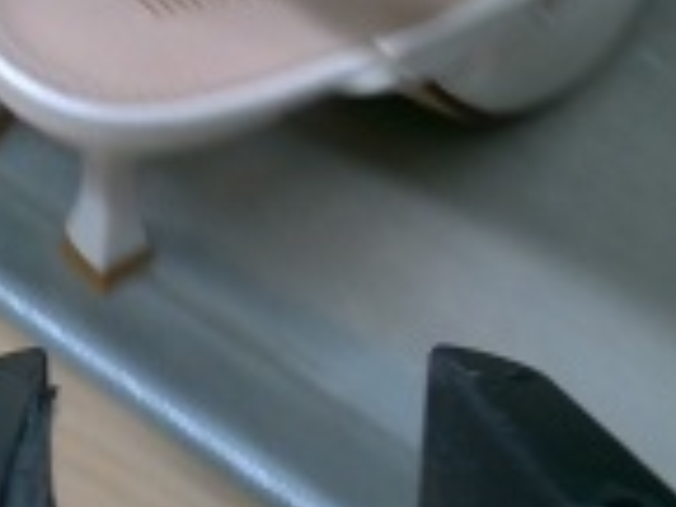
Which is the far one, point x=471, y=194 or point x=124, y=222?
1: point x=471, y=194
2: point x=124, y=222

1

What's the depth of point x=560, y=429 in this frame?
1: 88 millimetres
2: 50 millimetres

1

depth check: point x=241, y=100 beyond point x=560, y=316?
1: No
2: Yes

1

What's the camera depth reading for point x=537, y=119?
1: 32 millimetres
2: 261 millimetres
3: 130 millimetres
4: 65 millimetres

2

